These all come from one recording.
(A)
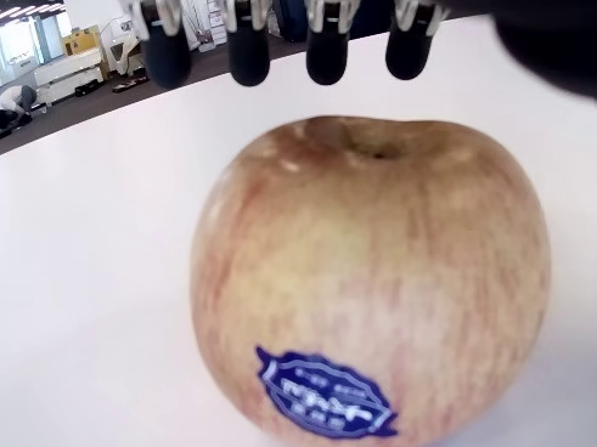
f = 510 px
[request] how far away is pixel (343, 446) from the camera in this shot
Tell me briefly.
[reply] It's 10.4 cm away.
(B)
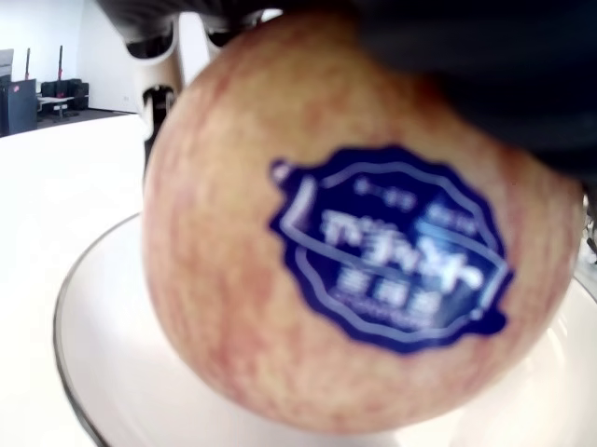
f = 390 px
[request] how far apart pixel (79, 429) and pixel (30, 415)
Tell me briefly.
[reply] Estimated: 1.9 cm.
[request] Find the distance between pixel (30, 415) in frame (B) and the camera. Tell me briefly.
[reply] About 8.0 cm from the camera.
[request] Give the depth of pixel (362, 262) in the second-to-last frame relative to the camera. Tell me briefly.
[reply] Its depth is about 9.5 cm.
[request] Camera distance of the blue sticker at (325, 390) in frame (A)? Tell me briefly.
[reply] Roughly 9.7 cm from the viewpoint.
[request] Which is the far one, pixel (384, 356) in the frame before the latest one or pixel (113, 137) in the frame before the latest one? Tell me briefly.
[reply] Pixel (113, 137) in the frame before the latest one is farther.
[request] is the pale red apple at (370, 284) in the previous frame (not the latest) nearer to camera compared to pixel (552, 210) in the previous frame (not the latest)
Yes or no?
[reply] Yes
